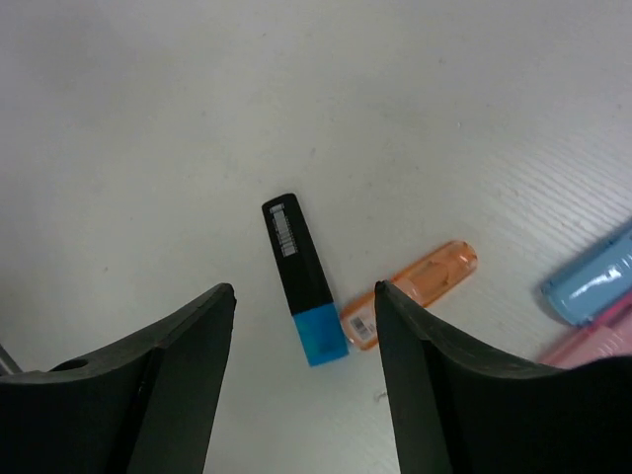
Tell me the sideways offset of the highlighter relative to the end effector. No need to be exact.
8 mm to the left.
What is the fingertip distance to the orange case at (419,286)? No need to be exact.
87 mm.
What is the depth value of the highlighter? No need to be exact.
236 mm.
